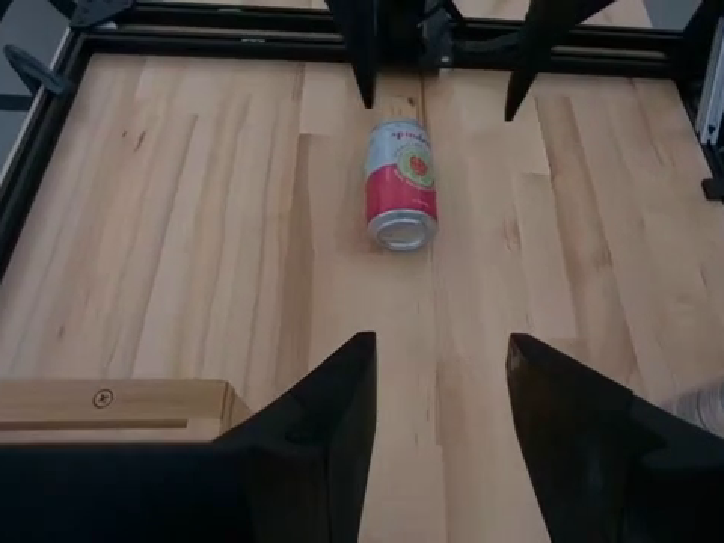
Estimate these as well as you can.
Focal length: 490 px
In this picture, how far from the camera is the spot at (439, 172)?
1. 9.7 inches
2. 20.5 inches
2.
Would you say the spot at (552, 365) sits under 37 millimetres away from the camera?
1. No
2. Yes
1.
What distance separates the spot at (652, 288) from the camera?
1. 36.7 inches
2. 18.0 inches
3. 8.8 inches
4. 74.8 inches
2.
